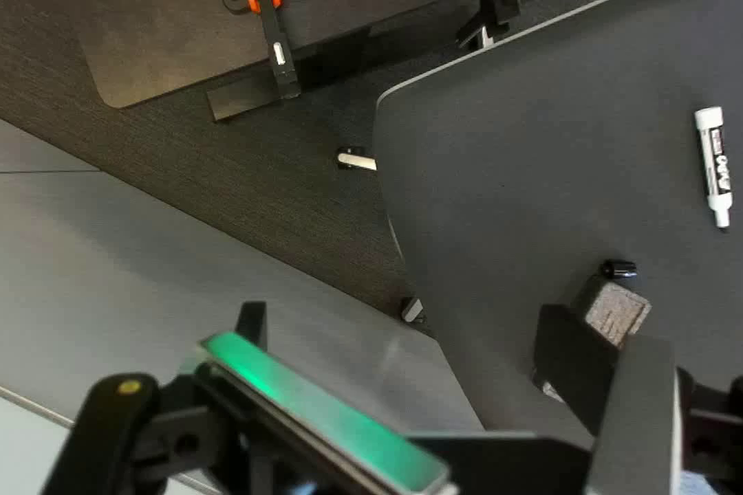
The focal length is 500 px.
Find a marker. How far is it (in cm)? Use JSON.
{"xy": [708, 117], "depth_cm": 46.6}
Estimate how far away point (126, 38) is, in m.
0.49
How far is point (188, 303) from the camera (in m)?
0.72
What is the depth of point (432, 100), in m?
0.48
